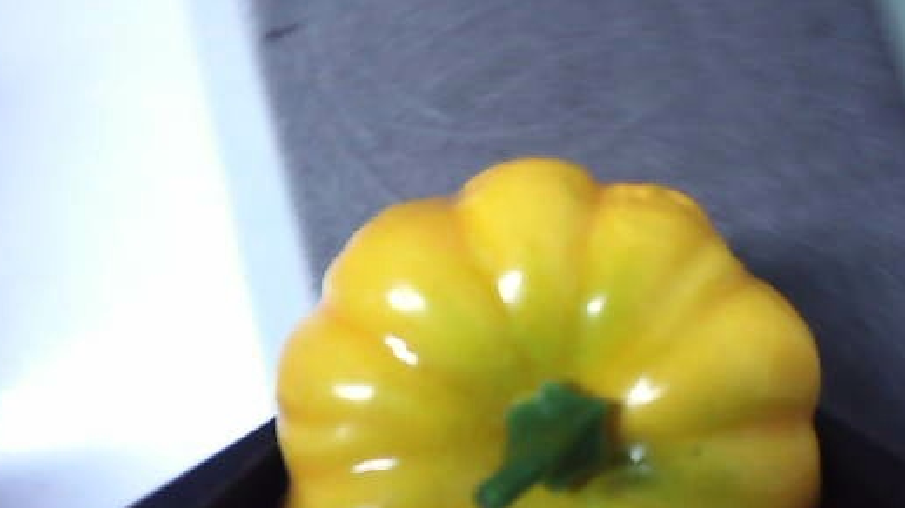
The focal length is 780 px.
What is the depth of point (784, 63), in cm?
19.9
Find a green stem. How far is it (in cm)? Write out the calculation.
Location: (547, 442)
Edges: (530, 397), (557, 489)
Span in the image = sqrt((557 - 530)**2 + (489 - 397)**2) = 96 px
Physical span ~ 1.0 cm
Distance = focal length * physical span / span in the image = 780 * 1.0 / 96 = 8.1 cm
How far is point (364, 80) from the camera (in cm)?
21.3
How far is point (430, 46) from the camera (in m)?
0.212
